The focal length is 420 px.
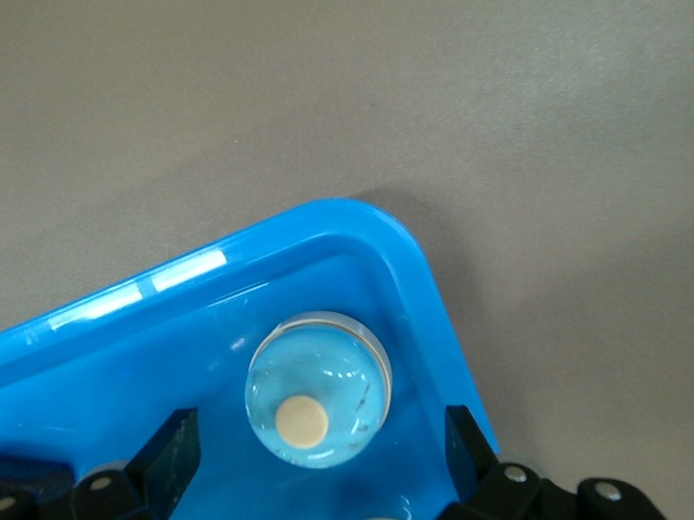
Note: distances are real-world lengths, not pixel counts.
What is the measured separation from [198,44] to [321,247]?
110mm

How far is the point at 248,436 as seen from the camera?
0.204 m

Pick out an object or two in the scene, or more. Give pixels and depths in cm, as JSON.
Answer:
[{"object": "blue bell", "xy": [318, 389], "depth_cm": 15.0}]

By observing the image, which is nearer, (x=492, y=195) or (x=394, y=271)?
(x=394, y=271)

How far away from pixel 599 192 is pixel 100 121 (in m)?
0.227

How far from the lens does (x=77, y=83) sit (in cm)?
19.8

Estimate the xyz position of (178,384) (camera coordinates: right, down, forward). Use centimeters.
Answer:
(-8.4, 6.0, 20.5)

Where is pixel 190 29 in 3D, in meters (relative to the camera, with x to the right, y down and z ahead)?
(-0.072, -0.105, 0.188)

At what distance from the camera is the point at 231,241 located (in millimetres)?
159

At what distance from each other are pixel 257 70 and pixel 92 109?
8.3 cm

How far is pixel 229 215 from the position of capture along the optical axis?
0.643 ft

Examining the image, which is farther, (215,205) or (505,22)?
(215,205)

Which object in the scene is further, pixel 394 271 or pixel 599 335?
pixel 599 335

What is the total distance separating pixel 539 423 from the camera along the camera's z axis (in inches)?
7.42

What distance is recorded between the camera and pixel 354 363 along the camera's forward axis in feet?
0.509

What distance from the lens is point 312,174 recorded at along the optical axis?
0.618ft

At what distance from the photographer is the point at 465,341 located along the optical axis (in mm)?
188

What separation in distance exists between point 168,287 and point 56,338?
0.193 feet
